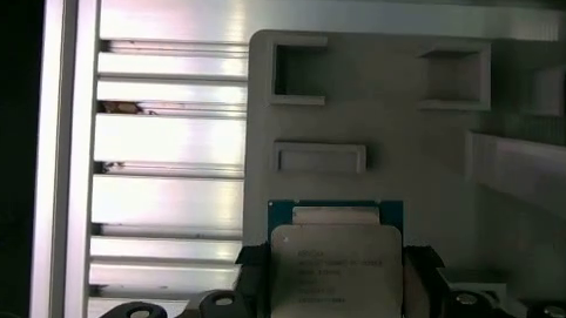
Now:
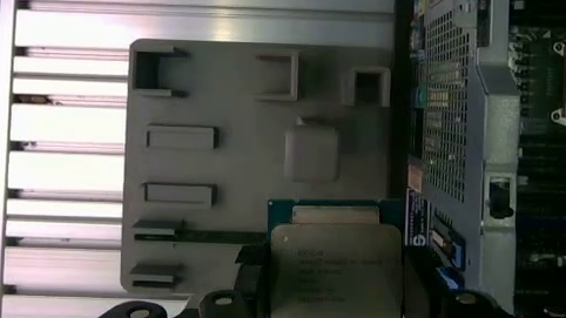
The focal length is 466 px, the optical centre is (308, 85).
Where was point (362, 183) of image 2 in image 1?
[547, 215]
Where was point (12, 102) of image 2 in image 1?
[95, 111]
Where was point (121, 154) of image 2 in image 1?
[238, 178]
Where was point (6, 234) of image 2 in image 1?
[89, 279]
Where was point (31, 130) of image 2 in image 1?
[118, 147]
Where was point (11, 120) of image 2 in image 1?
[94, 134]
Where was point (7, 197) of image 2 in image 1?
[90, 233]
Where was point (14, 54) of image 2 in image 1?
[98, 50]
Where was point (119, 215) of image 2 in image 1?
[234, 257]
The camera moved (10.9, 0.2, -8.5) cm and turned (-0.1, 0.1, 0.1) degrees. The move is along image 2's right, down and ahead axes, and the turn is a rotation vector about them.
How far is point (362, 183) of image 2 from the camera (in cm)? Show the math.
Same point in image 1: (547, 215)
Lens distortion: small
With the camera's turn undone = (547, 215) rotated by (0.1, -0.1, -0.1) degrees = (546, 214)
Shift in x = 546 − 362 = 184 px
Pixels from centre = 546 − 308 = 238 px
Depth = (focal length × move right − pixels from centre × move ahead) ÷ shift = (466 × 10.9 − 238 × (-8.5)) ÷ 184 = (5079.4 − (-2023)) ÷ 184 = 7102.4 ÷ 184 = 38.6 cm
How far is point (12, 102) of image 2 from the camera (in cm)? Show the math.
Same point in image 1: (95, 111)
Lens distortion: small
With the camera's turn undone = (95, 111) rotated by (0.1, -0.1, -0.1) degrees = (94, 111)
Shift in x = 94 − 12 = 82 px
Pixels from centre = 94 − 308 = -214 px
Depth = (focal length × move right − pixels from centre × move ahead) ÷ shift = (466 × 10.9 − (-214) × (-8.5)) ÷ 82 = (5079.4 − 1819) ÷ 82 = 3260.4 ÷ 82 = 39.8 cm
